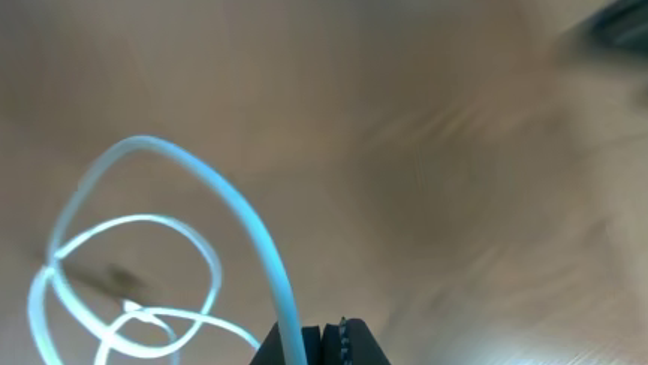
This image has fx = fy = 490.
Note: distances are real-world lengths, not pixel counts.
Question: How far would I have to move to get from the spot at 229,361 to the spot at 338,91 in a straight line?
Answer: 28.8 cm.

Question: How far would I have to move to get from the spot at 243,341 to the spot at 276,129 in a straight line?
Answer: 19.6 cm.

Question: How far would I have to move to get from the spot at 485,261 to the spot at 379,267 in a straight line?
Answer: 16.8 cm.

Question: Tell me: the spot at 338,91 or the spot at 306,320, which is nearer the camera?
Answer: The spot at 306,320.

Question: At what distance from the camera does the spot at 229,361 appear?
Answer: 40.4 cm.

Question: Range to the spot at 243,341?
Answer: 41.4 cm.

